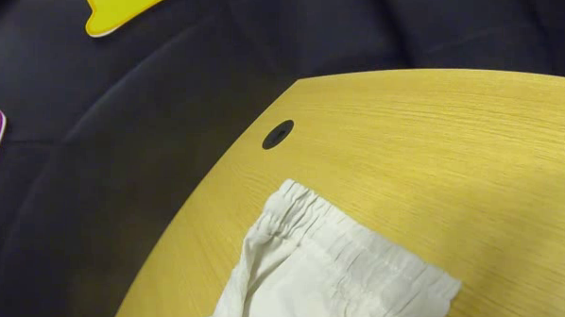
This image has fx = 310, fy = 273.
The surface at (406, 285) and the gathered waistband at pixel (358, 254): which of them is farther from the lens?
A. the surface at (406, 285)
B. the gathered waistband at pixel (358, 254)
B
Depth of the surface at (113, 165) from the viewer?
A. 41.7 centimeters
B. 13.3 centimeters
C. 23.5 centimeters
A
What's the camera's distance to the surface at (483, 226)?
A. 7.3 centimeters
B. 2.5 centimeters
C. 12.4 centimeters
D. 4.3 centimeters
C
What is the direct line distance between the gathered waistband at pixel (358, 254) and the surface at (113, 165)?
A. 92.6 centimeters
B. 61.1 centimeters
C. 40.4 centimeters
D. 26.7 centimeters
C
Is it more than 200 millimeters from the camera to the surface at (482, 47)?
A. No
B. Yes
B
